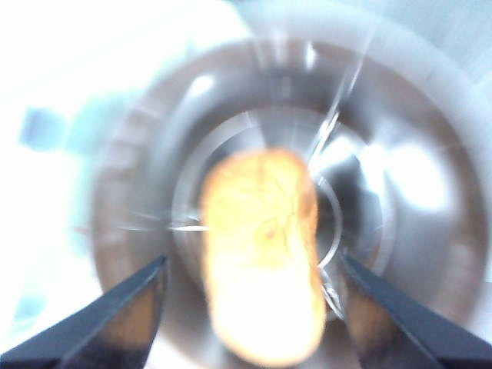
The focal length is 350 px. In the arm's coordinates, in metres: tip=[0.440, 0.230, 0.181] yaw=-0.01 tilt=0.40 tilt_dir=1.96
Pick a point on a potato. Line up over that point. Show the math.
Potato: pixel (263, 254)
Going straight down, the gripper lands at: (258, 260)
Offset right in the image ≈ 0.002 m
Offset up in the image ≈ 0.002 m
Image right, in the arm's axes = (cos(yaw), sin(yaw)) = (cos(-0.01), sin(-0.01)) = (1.000, -0.010)
Image up, in the arm's axes = (-sin(yaw), cos(yaw)) = (0.010, 1.000)
Move = offset right * image right + offset up * image up = 0.002 * (1.000, -0.010) + 0.002 * (0.010, 1.000) = (0.002, 0.002) m
New position = tip + move = (0.440, 0.230) + (0.002, 0.002) = (0.442, 0.232) m
Distance to move = sqrt(0.002^2 + 0.002^2) = 0.003 m
Lined up before moving (within 0.02 m)? 0.003 < 0.02, so yes
